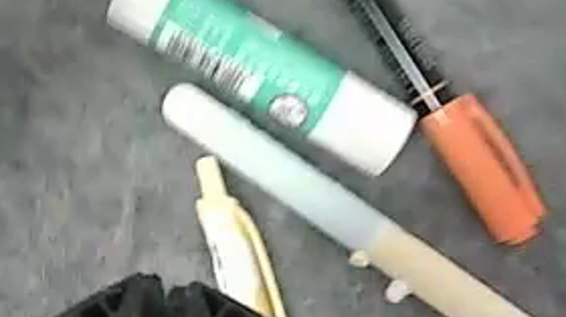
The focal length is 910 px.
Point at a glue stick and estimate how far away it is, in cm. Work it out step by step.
Position in the image: (259, 65)
Opposite edges: (239, 102), (282, 31)
Size in pixels = √((282 − 239)² + (102 − 31)²) = 83 px
Real size ≈ 2.1 cm
Depth = focal length × real size ÷ size in pixels = 910 × 2.1 ÷ 83 = 23.0 cm
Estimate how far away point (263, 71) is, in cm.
22.6
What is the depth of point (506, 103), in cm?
25.0
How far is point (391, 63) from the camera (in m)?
0.245
